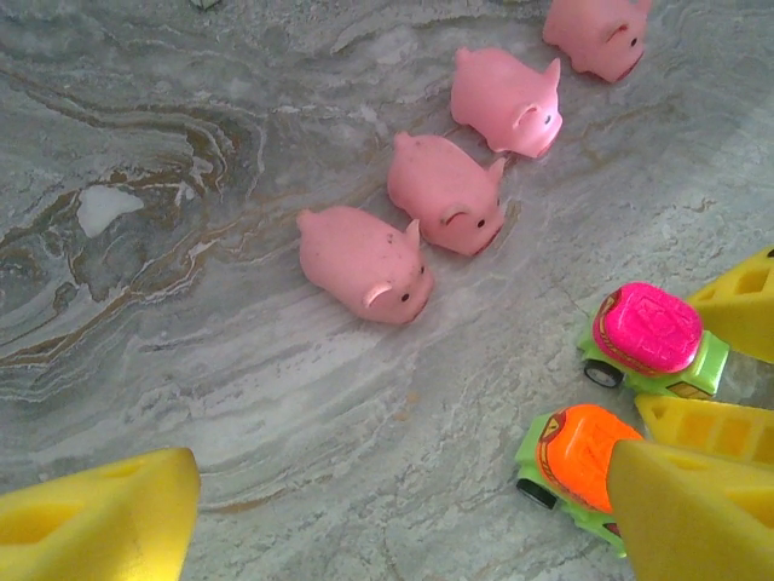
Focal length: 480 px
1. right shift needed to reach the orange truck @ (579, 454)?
Yep
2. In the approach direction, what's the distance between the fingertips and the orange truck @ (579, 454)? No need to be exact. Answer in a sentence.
Only counting the approach direction, the orange truck @ (579, 454) is forward of the fingertip plane by 0.03 meters.
